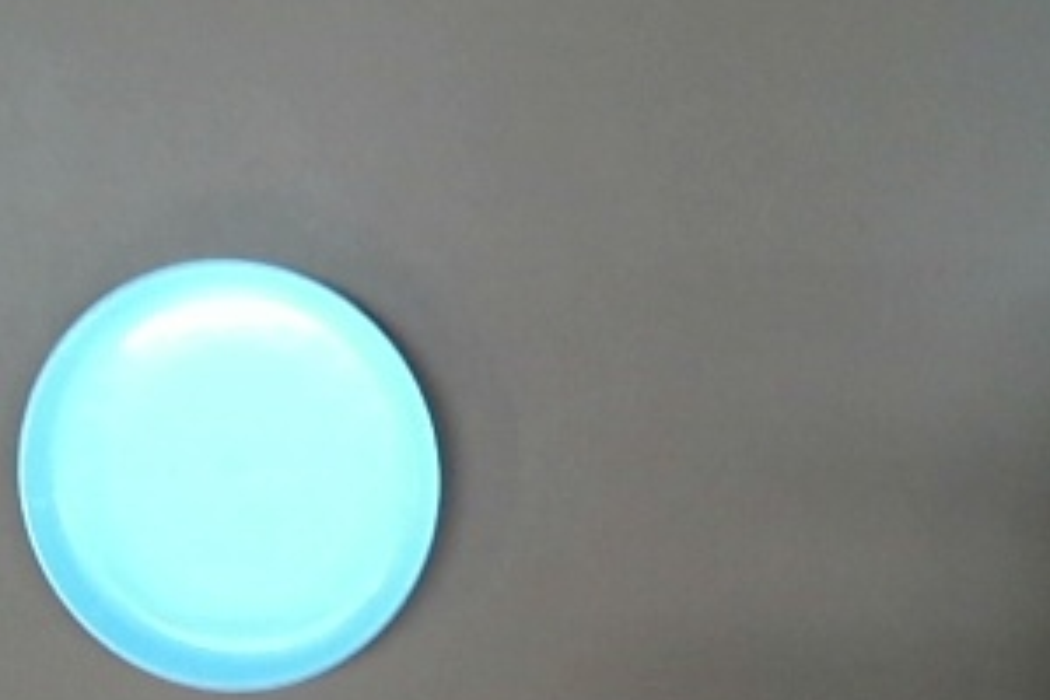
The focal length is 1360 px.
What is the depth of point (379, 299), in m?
0.59
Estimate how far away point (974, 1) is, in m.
0.54
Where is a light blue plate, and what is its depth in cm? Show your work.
Location: (225, 435)
Edge pixels: (38, 379), (420, 570)
Apparent span = sqrt((420 - 38)**2 + (570 - 379)**2) = 427 px
Actual span ~ 18.6 cm
Distance from the camera = focal length * actual span / apparent span = 1360 * 18.6 / 427 = 59.2 cm
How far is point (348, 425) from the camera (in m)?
0.59
